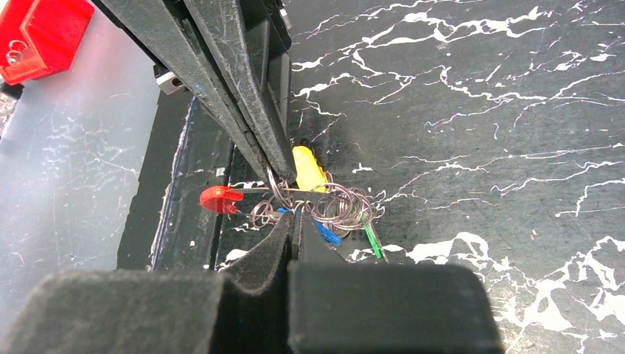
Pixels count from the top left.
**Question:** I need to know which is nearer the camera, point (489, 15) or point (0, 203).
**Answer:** point (489, 15)

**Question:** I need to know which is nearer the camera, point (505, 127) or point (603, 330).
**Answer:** point (603, 330)

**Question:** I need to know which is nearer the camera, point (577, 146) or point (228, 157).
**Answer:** point (577, 146)

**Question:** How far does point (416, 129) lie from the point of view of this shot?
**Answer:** 257 millimetres

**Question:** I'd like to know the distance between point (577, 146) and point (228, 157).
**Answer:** 285 millimetres

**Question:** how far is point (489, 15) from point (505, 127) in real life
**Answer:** 110 millimetres

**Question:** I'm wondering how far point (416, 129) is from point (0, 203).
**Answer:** 591 millimetres

